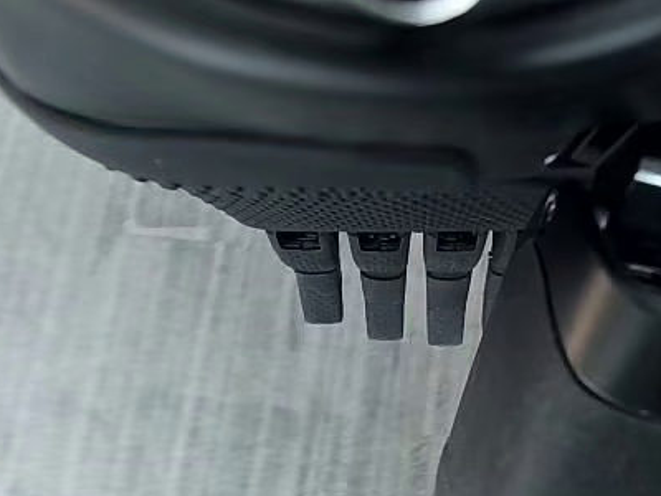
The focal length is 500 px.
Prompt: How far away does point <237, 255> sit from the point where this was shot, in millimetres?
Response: Approx. 721 mm.

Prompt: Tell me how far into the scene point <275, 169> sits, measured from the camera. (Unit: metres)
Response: Approx. 0.065 m.

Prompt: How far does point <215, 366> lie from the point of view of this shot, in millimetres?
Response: Approx. 682 mm.

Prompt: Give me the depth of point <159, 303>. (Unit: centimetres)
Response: Approx. 73.3 cm.

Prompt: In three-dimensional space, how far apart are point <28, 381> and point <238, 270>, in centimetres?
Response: Approx. 33.2 cm.

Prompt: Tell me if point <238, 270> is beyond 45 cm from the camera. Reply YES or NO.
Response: YES.

